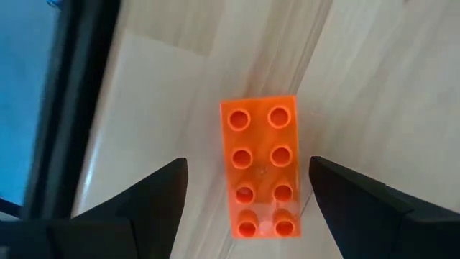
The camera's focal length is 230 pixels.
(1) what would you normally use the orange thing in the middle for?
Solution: building things as a toy
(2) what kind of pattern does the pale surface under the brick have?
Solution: it has a light wood grain pattern.
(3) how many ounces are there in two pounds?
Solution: there are 32 ounces in two pounds.
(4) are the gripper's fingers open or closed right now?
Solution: open
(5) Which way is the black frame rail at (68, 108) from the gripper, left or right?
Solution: Left
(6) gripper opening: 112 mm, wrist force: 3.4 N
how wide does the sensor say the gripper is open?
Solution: the gripper opening reads 112 mm.
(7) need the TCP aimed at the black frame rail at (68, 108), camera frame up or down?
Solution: Up
